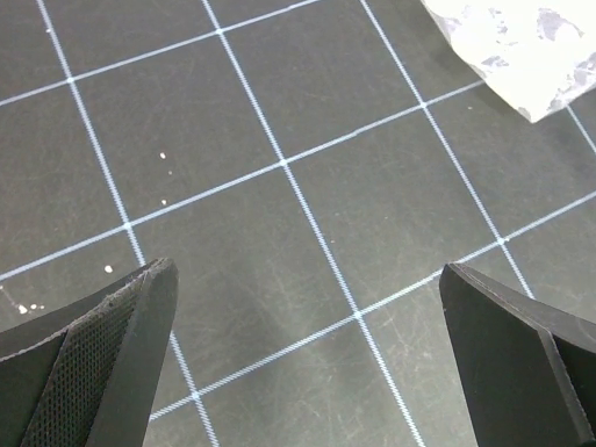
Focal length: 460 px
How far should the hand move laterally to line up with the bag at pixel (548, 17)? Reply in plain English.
That's 17.9 cm to the right.
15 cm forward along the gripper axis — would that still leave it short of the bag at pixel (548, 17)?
yes
